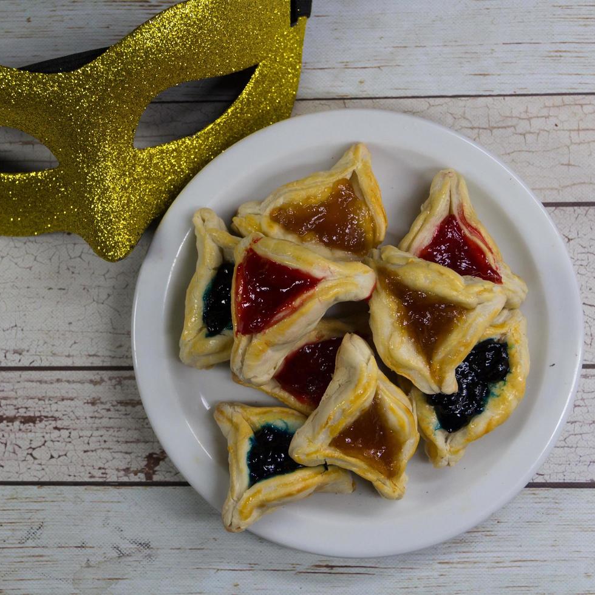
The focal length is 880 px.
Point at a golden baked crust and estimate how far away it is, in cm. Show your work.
Position in the image: (345, 416)
Opposite edges: (345, 336), (383, 496)
Size in pixels = √((383 - 345)² + (496 - 336)²) = 164 px
True size ≈ 6.0 cm
Distance from the camera = focal length · true size / size in pixels = 880 · 6.0 / 164 = 32.2 cm
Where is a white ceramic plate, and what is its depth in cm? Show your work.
Position in the image: (402, 201)
Opposite edges: (215, 159), (504, 501)
Size in pixels = √((504 - 215)² + (501 - 159)²) = 448 px
True size ≈ 17.5 cm
Distance from the camera = focal length · true size / size in pixels = 880 · 17.5 / 448 = 34.4 cm
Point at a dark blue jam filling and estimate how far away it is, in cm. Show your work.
Position in the image: (472, 385)
Opposite edges: (441, 427), (503, 343)
Size in pixels = √((503 - 441)² + (427 - 343)²) = 104 px
True size ≈ 3.9 cm
Distance from the camera = focal length · true size / size in pixels = 880 · 3.9 / 104 = 33.0 cm
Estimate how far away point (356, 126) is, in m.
0.34
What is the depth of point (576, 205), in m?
0.37
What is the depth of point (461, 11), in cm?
37.4
